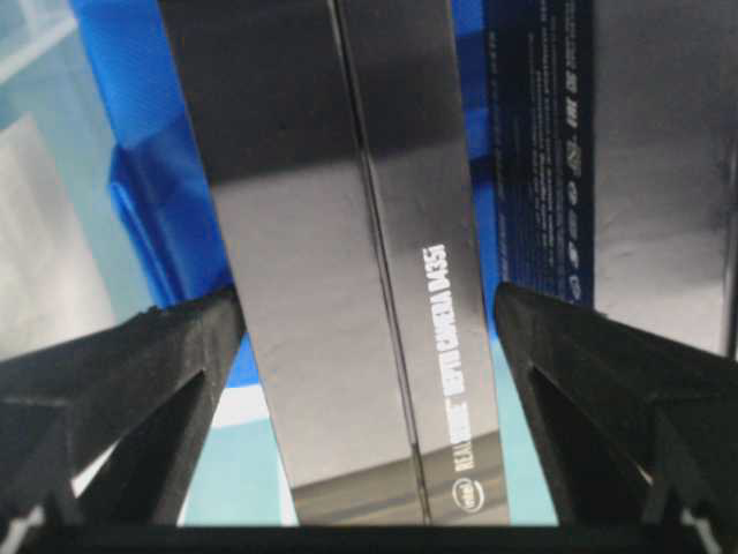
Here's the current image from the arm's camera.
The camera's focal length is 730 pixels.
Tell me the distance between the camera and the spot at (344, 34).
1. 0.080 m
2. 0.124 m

2

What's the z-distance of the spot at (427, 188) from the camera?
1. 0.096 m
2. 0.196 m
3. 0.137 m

3

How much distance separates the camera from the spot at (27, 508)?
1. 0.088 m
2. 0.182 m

1

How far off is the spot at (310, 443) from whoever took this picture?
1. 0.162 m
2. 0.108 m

1

